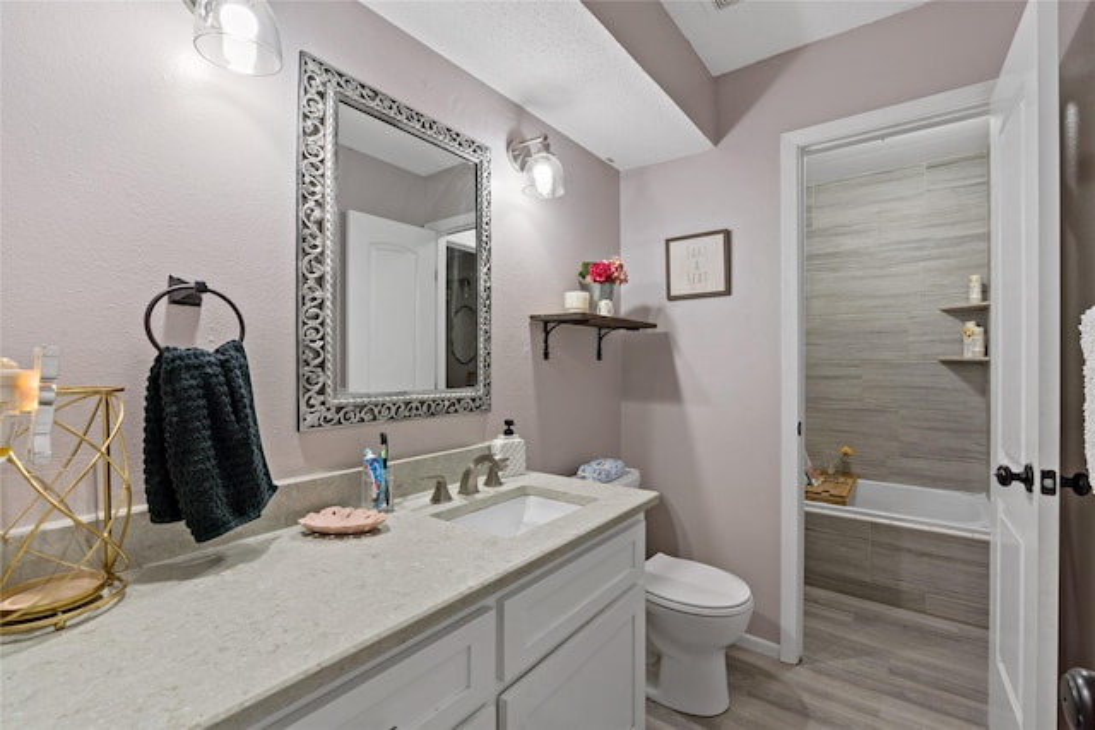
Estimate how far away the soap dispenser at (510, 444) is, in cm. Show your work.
Edge pixels: (503, 422), (525, 471)
Actual span ≈ 19.0 cm
Apparent span = √((525 - 503)² + (471 - 422)²) = 54 px
Focal length ≈ 510 px
Distance = focal length × actual span / apparent span = 510 × 19.0 / 54 = 179.4 cm
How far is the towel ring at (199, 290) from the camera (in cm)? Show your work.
Edge pixels: (143, 325), (242, 313)
Actual span ≈ 20.1 cm
Apparent span = √((242 - 143)² + (325 - 313)²) = 100 px
Distance = focal length × actual span / apparent span = 510 × 20.1 / 100 = 102.5 cm
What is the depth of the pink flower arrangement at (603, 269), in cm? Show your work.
Edge pixels: (578, 273), (627, 273)
Actual span ≈ 20.9 cm
Apparent span = 627 - 578 = 49 px
Distance = focal length × actual span / apparent span = 510 × 20.9 / 49 = 217.5 cm
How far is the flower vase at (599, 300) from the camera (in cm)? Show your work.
Edge pixels: (584, 287), (616, 287)
Actual span ≈ 13.8 cm
Apparent span = 616 - 584 = 32 px
Distance = focal length × actual span / apparent span = 510 × 13.8 / 32 = 219.9 cm
